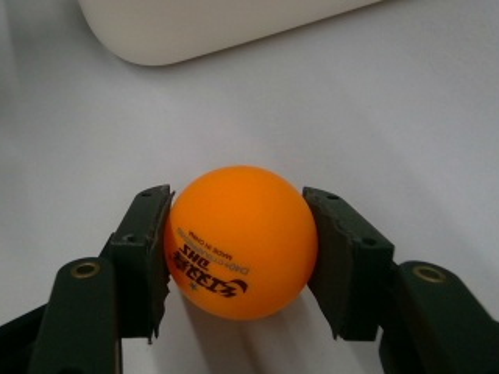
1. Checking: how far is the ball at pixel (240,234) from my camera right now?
6 centimetres.
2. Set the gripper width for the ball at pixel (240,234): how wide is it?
The ball at pixel (240,234): about 3 centimetres.
